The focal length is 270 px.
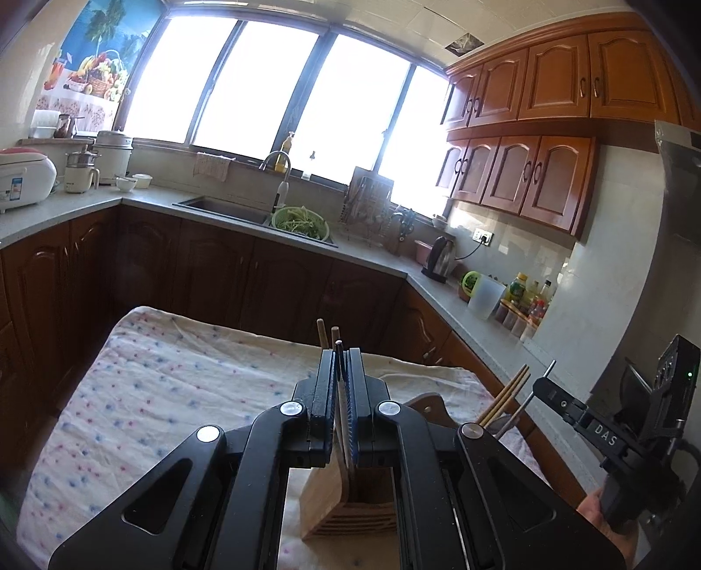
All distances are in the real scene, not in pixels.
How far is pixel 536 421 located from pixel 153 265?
4.923ft

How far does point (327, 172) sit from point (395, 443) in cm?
181.3

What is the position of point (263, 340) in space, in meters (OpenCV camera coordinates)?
(-0.131, 0.095, 0.465)

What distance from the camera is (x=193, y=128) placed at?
4.666 feet

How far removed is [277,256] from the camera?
3.728ft

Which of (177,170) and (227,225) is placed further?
(177,170)

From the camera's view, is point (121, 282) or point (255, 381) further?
point (121, 282)

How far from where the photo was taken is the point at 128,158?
1.067 m

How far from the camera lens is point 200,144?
1.499 metres

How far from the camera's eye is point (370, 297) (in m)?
1.276

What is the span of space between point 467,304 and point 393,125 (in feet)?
4.400

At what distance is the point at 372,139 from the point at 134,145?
65.15 inches

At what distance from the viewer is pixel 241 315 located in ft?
3.990

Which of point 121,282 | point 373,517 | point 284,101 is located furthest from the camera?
point 284,101

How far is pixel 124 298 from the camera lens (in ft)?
3.500

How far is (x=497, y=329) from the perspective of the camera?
0.904m

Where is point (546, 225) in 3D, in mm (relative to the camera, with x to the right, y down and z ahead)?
(802, -238, 784)
